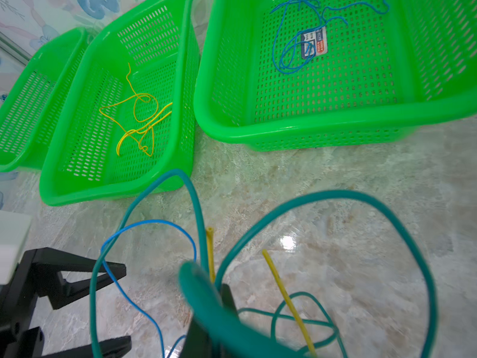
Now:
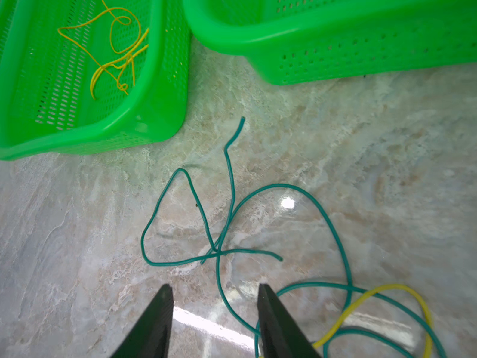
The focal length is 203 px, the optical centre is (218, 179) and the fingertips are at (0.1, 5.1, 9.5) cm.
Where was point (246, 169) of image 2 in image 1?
[238, 211]
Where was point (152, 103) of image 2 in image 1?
[171, 167]
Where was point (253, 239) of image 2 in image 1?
[243, 265]
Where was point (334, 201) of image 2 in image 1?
[300, 235]
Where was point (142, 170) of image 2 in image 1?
[156, 212]
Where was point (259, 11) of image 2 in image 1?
[243, 113]
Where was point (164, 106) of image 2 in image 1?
[178, 167]
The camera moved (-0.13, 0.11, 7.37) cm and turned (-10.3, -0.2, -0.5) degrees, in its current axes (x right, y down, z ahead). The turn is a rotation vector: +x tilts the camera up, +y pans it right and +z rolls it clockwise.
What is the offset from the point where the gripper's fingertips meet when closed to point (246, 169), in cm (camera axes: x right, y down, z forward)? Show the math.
In image 1: (238, 211)
Lens distortion: small
Corrected for the turn = (238, 211) rotated by (10.3, 0.2, 0.5) degrees = (238, 174)
Shift in x = 238 - 246 = -8 px, too small to triangulate
Depth ≈ 20.9 cm
Right of the camera = (x - centre x) × depth / focal length = (246 - 218) × 20.9 / 203 = 2.9 cm
Down from the camera = (y - centre y) × depth / focal length = (169 - 179) × 20.9 / 203 = -1.0 cm
From the fingertips = (right, down, depth) - fingertips = (2.9, -1.0, 20.9) - (0.1, 5.1, 9.5) = (2.8, -6.1, 11.4) cm
Between the fingers? no
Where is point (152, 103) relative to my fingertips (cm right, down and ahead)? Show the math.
In image 1: (171, 167)
Lens distortion: small, but non-square pixels can throw off triangulation
Depth ≈ 18.1 cm
Right of the camera ≈ -5.8 cm
Down from the camera ≈ -6.3 cm
From the fingertips = (right, down, depth) - fingertips = (-5.8, -6.3, 18.1) - (0.1, 5.1, 9.5) = (-5.9, -11.4, 8.6) cm
Between the fingers? no
